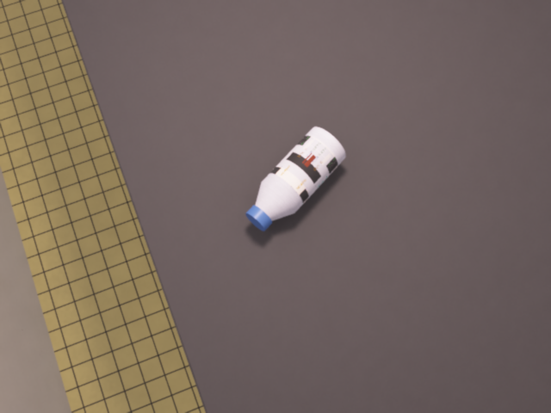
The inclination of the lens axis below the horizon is 71°.
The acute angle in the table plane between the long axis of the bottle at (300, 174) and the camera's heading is 41°.
